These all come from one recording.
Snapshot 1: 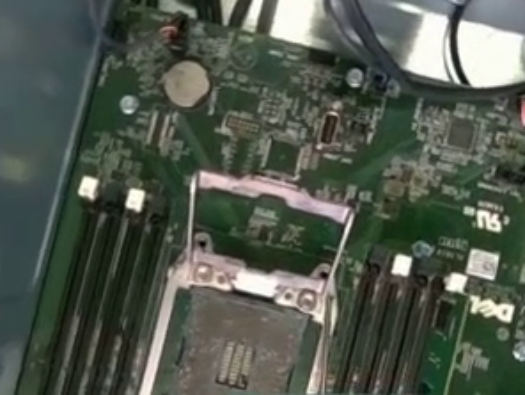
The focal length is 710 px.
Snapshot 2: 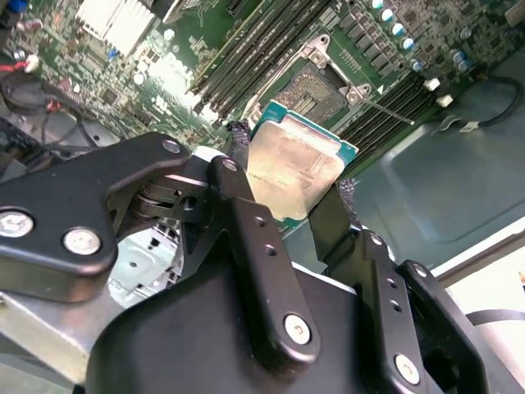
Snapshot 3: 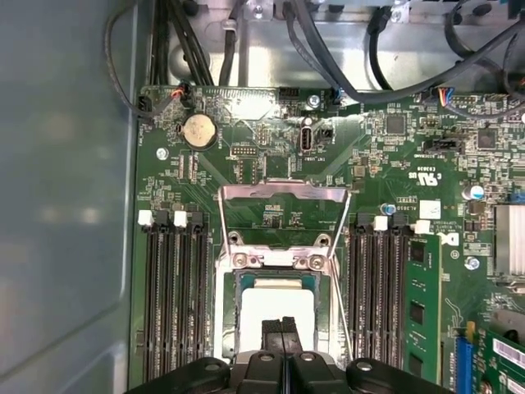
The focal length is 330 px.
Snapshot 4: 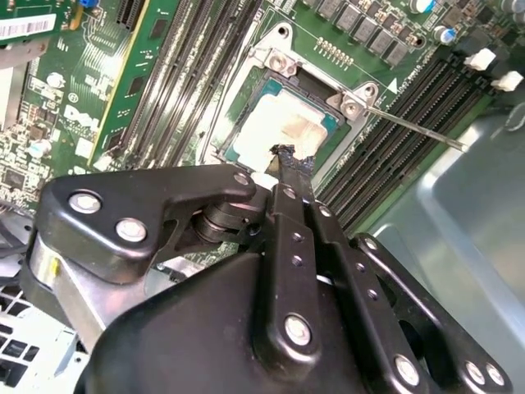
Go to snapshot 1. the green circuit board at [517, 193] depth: 30.7 cm
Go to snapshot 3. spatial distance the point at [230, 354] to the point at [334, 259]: 8.6 cm
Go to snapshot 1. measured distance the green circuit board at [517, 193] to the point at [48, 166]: 20.0 cm
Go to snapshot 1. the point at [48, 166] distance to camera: 28.8 cm
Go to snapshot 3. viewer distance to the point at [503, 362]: 16.4 cm
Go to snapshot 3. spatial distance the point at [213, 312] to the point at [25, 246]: 11.5 cm
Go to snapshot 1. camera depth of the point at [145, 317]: 30.9 cm
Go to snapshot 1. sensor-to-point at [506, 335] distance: 30.4 cm
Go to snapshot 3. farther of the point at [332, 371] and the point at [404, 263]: The point at [404, 263]
